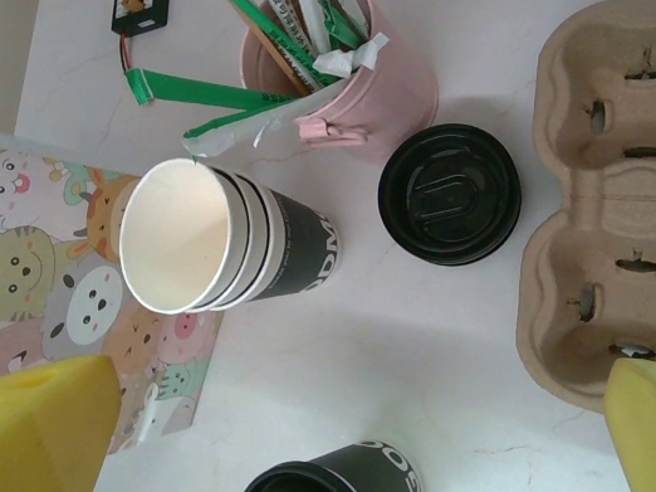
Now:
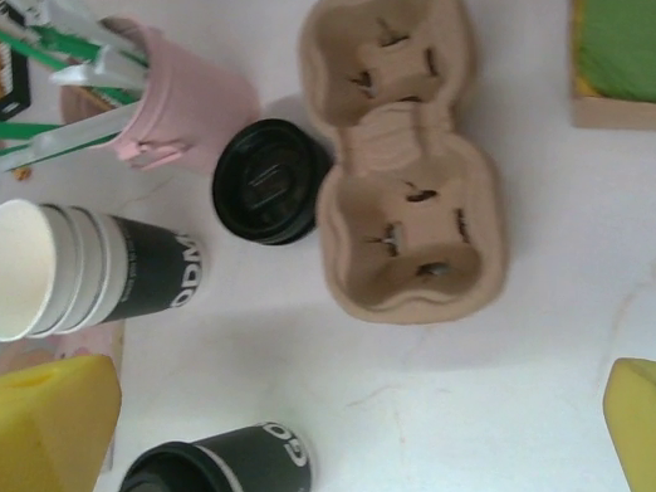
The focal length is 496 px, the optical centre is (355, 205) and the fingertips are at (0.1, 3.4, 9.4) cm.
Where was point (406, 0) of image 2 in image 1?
out of view
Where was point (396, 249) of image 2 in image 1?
[590, 315]
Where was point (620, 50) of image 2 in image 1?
out of view
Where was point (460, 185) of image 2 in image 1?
out of view
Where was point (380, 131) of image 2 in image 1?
[632, 191]
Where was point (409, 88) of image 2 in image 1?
[651, 137]
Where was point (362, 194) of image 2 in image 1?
[570, 246]
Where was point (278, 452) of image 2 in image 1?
[396, 483]
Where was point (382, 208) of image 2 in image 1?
[583, 264]
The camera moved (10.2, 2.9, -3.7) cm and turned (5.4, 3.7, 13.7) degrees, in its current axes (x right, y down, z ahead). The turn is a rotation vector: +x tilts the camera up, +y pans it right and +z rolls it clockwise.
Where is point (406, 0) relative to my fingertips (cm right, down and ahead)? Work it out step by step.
In image 1: out of view, so can't triangulate
Depth by eye: about 30.7 cm
Right of the camera = (x - centre x) * depth / focal length = (406 - 355) * 30.7 / 496 = 3.2 cm
Down from the camera = (y - centre y) * depth / focal length = (0 - 205) * 30.7 / 496 = -12.7 cm
From the fingertips = (right, down, depth) - fingertips = (3.2, -12.7, 30.7) - (0.1, 3.4, 9.4) = (3.1, -16.1, 21.3) cm
Between the fingers? no
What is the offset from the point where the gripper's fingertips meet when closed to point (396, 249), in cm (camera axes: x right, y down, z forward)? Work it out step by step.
In image 1: (590, 315)
Lens distortion: small
Corrected for the turn = (590, 315) rotated by (-5.4, -3.7, -13.7) degrees = (581, 306)
Shift in x = 581 - 396 = 185 px
Pixels from centre = 581 - 355 = 226 px
Depth = (focal length * move right - pixels from centre * move ahead) / shift = (496 * 10.2 - 226 * (-3.7)) / 185 = (5059.2 - (-836.2)) / 185 = 5895.4 / 185 = 31.9 cm
Right of the camera = (x - centre x) * depth / focal length = (396 - 355) * 31.9 / 496 = 2.6 cm
Down from the camera = (y - centre y) * depth / focal length = (249 - 205) * 31.9 / 496 = 2.8 cm
From the fingertips = (right, down, depth) - fingertips = (2.6, 2.8, 31.9) - (0.1, 3.4, 9.4) = (2.5, -0.6, 22.5) cm
Between the fingers? no
